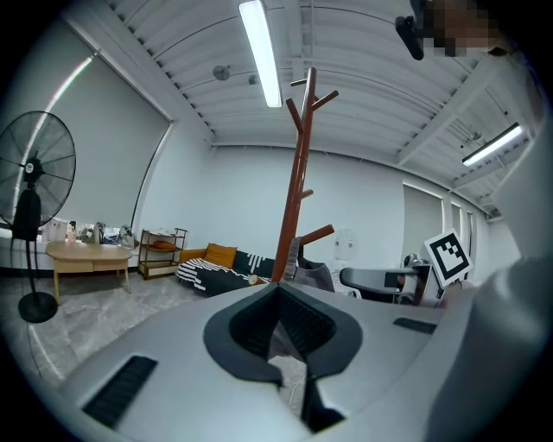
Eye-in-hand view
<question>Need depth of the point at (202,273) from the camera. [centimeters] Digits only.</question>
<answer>149.3</answer>
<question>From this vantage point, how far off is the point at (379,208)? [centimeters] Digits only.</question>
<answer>187.8</answer>
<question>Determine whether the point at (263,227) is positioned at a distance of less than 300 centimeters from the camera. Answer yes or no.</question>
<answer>Yes</answer>
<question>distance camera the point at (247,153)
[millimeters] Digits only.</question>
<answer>2415</answer>
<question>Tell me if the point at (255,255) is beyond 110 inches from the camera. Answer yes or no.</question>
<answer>No</answer>
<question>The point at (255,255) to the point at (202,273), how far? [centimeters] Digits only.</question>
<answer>84.9</answer>
